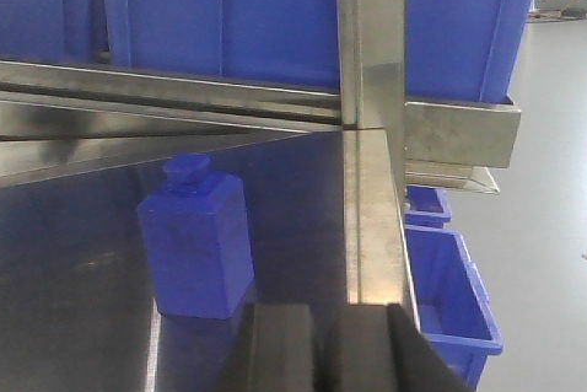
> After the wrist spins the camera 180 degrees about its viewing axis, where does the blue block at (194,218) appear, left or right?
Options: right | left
right
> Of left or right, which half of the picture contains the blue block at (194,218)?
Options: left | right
left
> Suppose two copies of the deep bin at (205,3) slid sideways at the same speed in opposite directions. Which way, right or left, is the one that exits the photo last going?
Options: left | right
right
